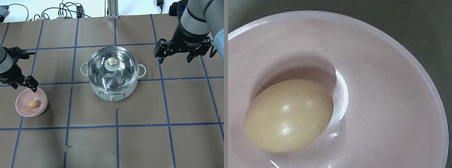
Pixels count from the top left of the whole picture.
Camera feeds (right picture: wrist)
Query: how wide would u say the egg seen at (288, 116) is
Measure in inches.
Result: 2.1 inches
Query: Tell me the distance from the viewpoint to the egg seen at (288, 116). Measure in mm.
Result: 277 millimeters
